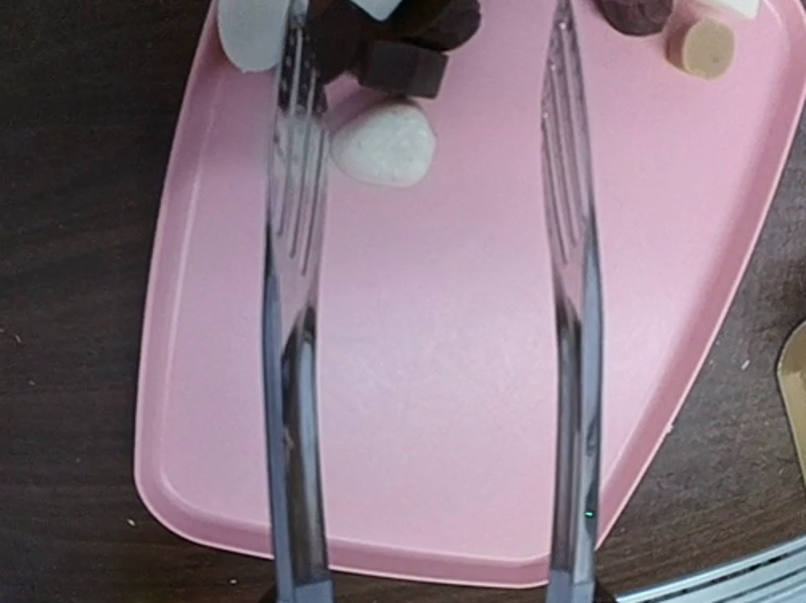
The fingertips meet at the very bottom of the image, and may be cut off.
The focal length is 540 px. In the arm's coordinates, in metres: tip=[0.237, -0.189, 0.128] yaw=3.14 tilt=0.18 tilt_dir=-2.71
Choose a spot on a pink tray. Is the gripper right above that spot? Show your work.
Pink tray: at (436, 370)
Where the gripper would land: (386, 352)
Error right in the picture ≈ 0.020 m
Error up in the picture ≈ -0.009 m
Picture right, in the arm's axes = (cos(yaw), sin(yaw)) = (cos(3.14), sin(3.14)) = (-1.000, 0.002)
Picture up, in the arm's axes = (-sin(yaw), cos(yaw)) = (-0.002, -1.000)
Move = error right × picture right + error up × picture up = 0.020 × (-1.000, 0.002) + (-0.009) × (-0.002, -1.000) = (-0.020, 0.009) m
New position = tip + move = (0.237, -0.189) + (-0.020, 0.009) = (0.217, -0.180) m
Distance to move = √((-0.020)² + 0.009²) = 0.022 m
Lined up (within 0.02 m)? 0.022 ≥ 0.02, so no
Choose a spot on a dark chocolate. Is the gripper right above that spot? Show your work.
Dark chocolate: at (396, 68)
Where the gripper would land: (386, 352)
Error right in the picture ≈ 0.004 m
Error up in the picture ≈ 0.101 m
Picture right, in the arm's axes = (cos(yaw), sin(yaw)) = (cos(3.14), sin(3.14)) = (-1.000, 0.002)
Picture up, in the arm's axes = (-sin(yaw), cos(yaw)) = (-0.002, -1.000)
Move = error right × picture right + error up × picture up = 0.004 × (-1.000, 0.002) + 0.101 × (-0.002, -1.000) = (-0.004, -0.101) m
New position = tip + move = (0.237, -0.189) + (-0.004, -0.101) = (0.233, -0.290) m
Distance to move = √((-0.004)² + (-0.101)²) = 0.101 m
Lined up (within 0.02 m)? 0.101 ≥ 0.02, so no
